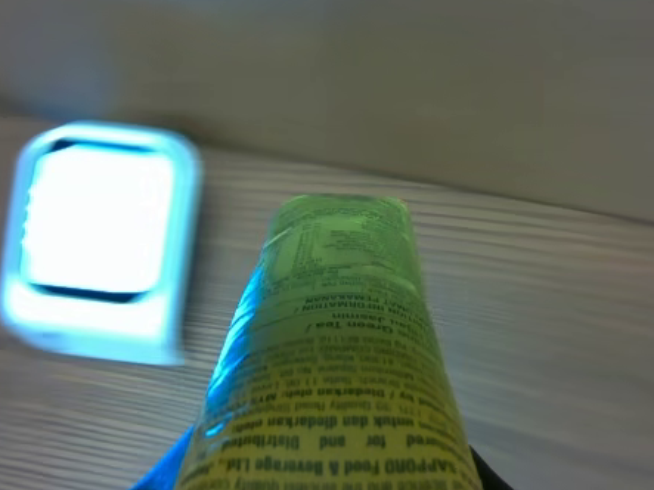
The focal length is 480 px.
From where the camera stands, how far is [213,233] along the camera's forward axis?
1.083 feet

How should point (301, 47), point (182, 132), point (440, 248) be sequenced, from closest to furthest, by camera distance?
point (301, 47), point (440, 248), point (182, 132)

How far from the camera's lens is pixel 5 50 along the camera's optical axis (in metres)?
0.311

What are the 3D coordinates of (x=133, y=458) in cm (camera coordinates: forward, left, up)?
(27.7, 11.2, -12.4)

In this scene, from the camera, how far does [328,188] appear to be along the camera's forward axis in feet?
1.136

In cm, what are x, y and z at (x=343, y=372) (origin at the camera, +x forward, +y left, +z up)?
(7.0, -0.2, -1.9)

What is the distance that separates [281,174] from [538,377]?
21.9 centimetres

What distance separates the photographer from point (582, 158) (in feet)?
0.982

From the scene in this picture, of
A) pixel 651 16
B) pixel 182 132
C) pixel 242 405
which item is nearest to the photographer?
pixel 242 405

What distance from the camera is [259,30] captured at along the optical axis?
254 mm

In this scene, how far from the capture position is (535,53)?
9.25 inches

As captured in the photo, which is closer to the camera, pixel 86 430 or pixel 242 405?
pixel 242 405

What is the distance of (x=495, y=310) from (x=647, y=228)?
135 mm

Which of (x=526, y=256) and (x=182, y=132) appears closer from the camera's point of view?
(x=526, y=256)

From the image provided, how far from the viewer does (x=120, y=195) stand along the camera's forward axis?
250 mm

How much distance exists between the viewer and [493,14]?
0.718ft

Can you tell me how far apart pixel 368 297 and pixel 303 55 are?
214 mm

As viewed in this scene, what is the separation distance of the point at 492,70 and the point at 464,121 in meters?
0.043

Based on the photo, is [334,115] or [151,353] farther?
[334,115]

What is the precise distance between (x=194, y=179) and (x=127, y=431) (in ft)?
0.507

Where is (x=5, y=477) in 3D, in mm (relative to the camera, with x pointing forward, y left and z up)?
(271, 184, -133)

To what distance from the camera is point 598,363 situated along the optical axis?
30.8cm

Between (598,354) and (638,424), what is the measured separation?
4.5 cm
